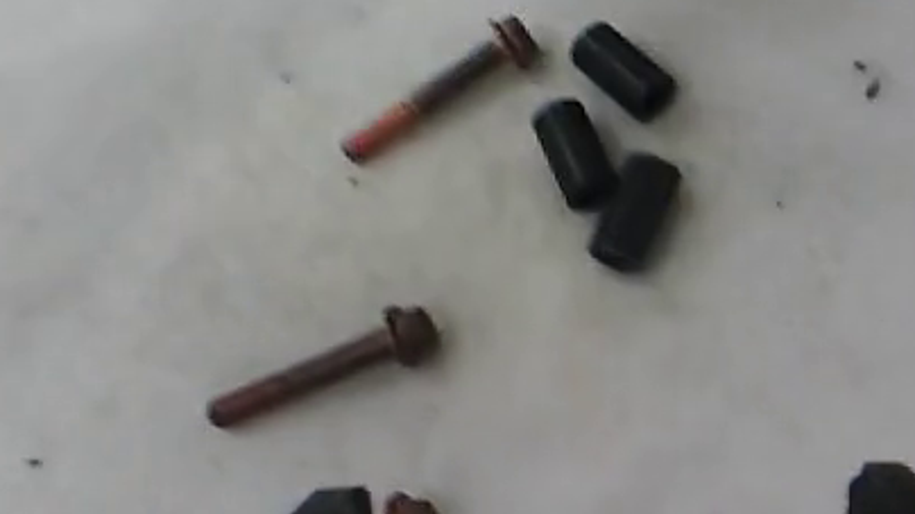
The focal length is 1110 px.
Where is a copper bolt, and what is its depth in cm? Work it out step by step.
Position in the image: (512, 46)
Edge pixels: (345, 140), (529, 34)
Span in pixels = sqrt((529 - 345)^2 + (140 - 34)^2) = 212 px
True span: about 7.3 cm
Distance from the camera = focal length * true span / span in pixels = 1110 * 7.3 / 212 = 38.2 cm
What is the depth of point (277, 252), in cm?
36.5
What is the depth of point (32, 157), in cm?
41.2
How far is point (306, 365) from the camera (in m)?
0.334
